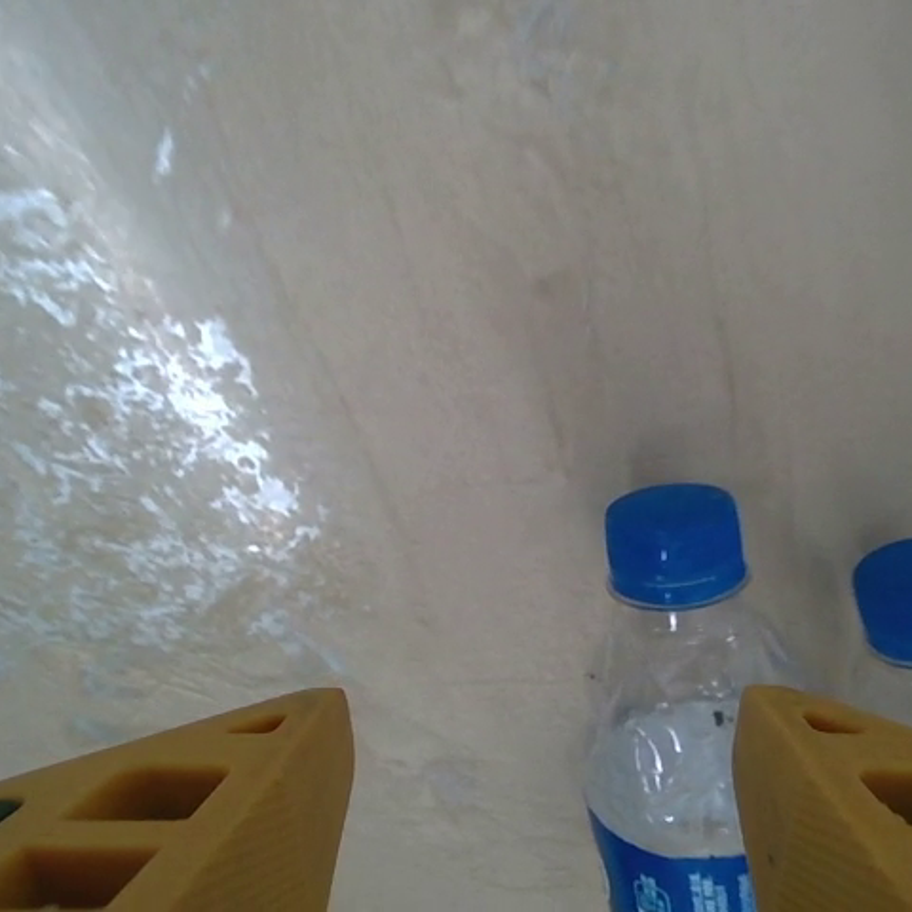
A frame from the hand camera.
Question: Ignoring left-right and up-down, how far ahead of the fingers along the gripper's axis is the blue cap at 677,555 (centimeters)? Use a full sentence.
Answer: The axial distance from the jaws to the blue cap at 677,555 is 6.2cm.

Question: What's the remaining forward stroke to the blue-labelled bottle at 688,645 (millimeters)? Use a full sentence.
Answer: The gripper's remaining advance to be level with the blue-labelled bottle at 688,645 is 58mm.

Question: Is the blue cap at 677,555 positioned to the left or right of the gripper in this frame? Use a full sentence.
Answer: Relative to the end effector, the blue cap at 677,555 falls on the right.

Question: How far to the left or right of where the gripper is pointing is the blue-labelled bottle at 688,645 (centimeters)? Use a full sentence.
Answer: Lining my fingers up with the blue-labelled bottle at 688,645 takes a sideways move of 3.1cm to the right.

